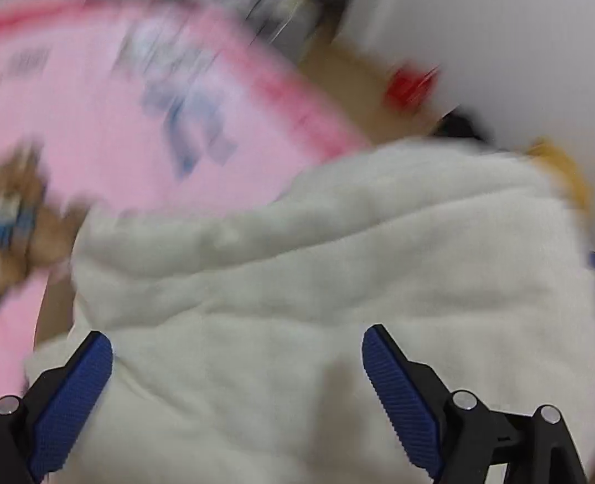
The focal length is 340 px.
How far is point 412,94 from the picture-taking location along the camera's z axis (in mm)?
1712

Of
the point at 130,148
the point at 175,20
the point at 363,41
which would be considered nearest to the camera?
the point at 130,148

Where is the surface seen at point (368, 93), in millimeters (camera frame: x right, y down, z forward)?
(421, -822, 1760)

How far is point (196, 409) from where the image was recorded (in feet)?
0.41

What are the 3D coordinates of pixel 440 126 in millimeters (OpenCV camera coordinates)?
(741, -572, 1544)

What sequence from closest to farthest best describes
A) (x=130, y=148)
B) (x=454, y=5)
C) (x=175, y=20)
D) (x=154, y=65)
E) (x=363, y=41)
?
(x=130, y=148), (x=154, y=65), (x=175, y=20), (x=454, y=5), (x=363, y=41)

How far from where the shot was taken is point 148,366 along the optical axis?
0.421 feet

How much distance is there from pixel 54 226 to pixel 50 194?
45 millimetres

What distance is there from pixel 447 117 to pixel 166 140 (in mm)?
1571

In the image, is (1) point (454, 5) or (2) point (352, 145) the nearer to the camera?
(2) point (352, 145)

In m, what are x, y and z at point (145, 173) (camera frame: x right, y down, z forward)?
(-0.166, -0.077, 0.344)

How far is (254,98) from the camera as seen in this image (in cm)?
51.5

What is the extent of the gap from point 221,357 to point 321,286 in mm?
53

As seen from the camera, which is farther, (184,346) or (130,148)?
(130,148)

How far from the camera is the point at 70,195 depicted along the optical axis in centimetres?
29.4

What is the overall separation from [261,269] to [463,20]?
6.750ft

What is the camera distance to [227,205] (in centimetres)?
36.0

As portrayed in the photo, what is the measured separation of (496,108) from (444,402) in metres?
1.95

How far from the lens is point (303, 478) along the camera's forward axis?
4.51 inches

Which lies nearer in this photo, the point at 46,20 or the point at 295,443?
the point at 295,443

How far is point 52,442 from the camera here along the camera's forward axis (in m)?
0.06

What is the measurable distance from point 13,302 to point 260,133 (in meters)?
0.37

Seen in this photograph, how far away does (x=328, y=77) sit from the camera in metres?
1.72
